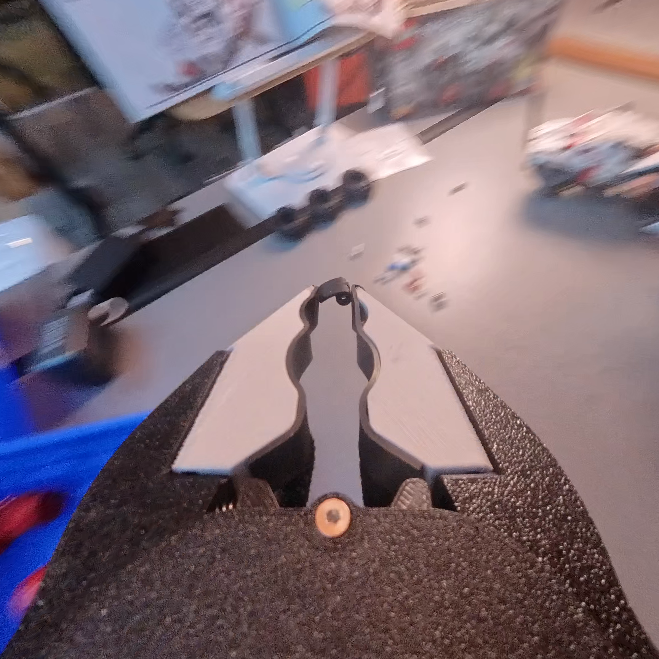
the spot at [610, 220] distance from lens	36.0 centimeters
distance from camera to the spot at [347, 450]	28.1 centimeters
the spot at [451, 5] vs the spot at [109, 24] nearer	The spot at [109, 24]
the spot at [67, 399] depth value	35.5 centimeters
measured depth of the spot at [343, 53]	38.1 centimeters
